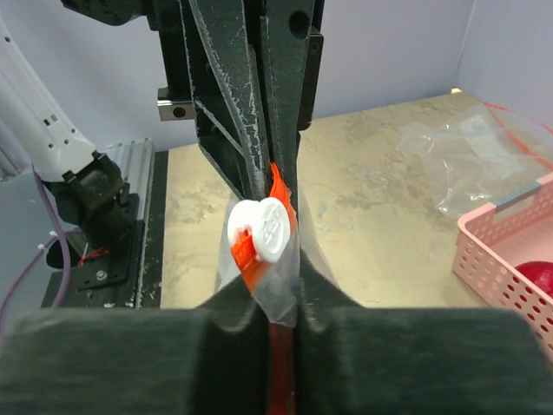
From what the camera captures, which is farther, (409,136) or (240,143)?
(409,136)

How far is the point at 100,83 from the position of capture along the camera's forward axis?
0.669m

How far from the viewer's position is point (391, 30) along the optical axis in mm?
716

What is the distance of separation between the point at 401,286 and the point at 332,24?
533mm

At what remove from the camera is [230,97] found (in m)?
0.119

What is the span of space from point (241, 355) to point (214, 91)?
0.129m

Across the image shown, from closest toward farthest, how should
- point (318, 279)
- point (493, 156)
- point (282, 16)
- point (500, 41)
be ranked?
1. point (318, 279)
2. point (282, 16)
3. point (493, 156)
4. point (500, 41)

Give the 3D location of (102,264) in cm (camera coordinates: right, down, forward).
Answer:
(-26.0, 8.5, 50.7)

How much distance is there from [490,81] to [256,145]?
80.9 centimetres

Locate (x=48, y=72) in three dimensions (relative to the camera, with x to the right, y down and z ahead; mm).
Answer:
(-424, -250, 636)

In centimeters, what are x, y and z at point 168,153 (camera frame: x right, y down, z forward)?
(-23.4, -11.8, 74.4)

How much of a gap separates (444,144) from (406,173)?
121 mm

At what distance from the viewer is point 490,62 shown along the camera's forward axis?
2.351 ft

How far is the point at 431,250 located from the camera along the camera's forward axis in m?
0.474

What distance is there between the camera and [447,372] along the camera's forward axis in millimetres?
30

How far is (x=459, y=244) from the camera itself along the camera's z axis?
407 mm

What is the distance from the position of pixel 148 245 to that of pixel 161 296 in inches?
4.26

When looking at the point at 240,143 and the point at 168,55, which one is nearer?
the point at 240,143

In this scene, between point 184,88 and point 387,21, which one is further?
point 387,21

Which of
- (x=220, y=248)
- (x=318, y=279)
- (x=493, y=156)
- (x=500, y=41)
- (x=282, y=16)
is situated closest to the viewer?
(x=318, y=279)

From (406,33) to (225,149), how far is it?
28.68 inches

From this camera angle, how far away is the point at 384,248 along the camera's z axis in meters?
0.486

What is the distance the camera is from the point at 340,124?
2.454 ft
